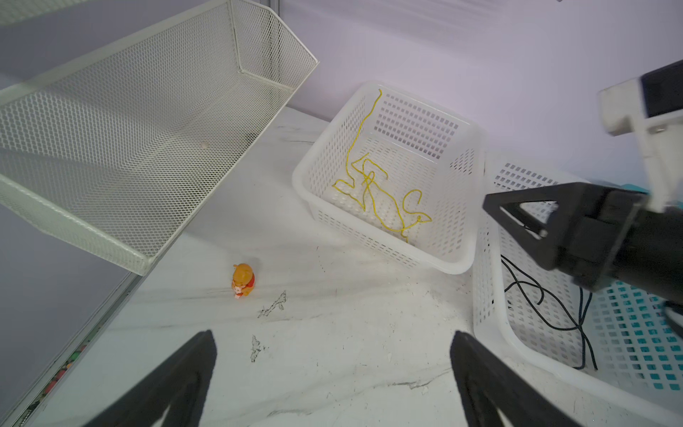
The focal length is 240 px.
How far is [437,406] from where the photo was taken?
0.996 ft

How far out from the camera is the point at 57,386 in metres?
0.257

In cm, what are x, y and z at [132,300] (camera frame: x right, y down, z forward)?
(-26.3, 10.9, 31.1)

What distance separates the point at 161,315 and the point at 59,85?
0.812 ft

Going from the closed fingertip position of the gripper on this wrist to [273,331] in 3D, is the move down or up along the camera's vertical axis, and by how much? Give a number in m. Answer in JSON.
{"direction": "down", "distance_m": 0.099}

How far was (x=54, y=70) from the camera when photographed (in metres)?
0.187

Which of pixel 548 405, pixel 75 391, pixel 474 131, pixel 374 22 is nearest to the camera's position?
pixel 548 405

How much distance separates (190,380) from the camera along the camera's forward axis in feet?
0.263

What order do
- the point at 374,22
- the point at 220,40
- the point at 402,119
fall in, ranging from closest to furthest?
the point at 220,40 → the point at 374,22 → the point at 402,119

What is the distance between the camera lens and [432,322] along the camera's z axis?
0.360 meters

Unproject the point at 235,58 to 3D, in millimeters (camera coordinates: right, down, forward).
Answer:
(-156, -220, 374)

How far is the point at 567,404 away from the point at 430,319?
20.4 centimetres

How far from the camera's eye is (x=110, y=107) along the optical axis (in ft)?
0.752

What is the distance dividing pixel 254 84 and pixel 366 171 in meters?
0.251

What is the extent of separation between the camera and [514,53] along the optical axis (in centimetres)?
41.2

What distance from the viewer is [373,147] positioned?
546 mm

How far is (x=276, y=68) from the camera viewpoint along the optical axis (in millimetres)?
368

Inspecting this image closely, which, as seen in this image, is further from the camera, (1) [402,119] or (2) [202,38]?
(1) [402,119]

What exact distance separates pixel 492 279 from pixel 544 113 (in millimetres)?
361

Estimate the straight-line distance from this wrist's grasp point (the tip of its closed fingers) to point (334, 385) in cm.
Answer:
25.4

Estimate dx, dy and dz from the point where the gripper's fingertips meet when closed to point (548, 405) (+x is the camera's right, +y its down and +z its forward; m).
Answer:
(0.055, -0.005, -0.033)

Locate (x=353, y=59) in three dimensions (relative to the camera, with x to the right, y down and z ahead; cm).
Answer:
(3.8, -29.5, 50.4)

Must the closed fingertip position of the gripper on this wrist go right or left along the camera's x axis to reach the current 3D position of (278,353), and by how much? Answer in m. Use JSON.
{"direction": "left", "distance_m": 0.072}

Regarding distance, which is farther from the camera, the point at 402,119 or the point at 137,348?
the point at 402,119

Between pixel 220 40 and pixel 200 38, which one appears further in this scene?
pixel 220 40

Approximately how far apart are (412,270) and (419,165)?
24.0 cm

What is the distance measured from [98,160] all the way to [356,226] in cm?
27.6
